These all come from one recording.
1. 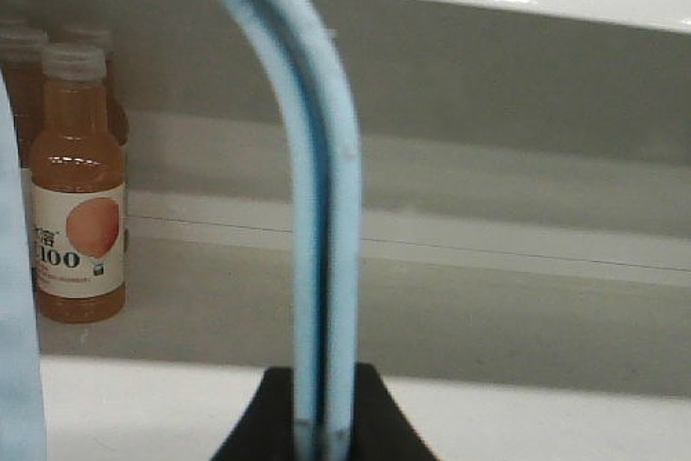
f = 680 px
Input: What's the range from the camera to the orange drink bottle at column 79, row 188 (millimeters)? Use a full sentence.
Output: Measured from the camera, the orange drink bottle at column 79, row 188 is 445 mm away.
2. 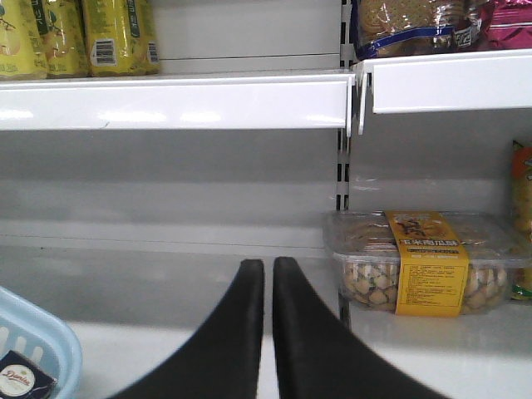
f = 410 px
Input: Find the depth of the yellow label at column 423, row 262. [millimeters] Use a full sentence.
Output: From the viewpoint of this photo, the yellow label at column 423, row 262 is 467 mm away.
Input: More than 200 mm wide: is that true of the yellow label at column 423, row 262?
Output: nope
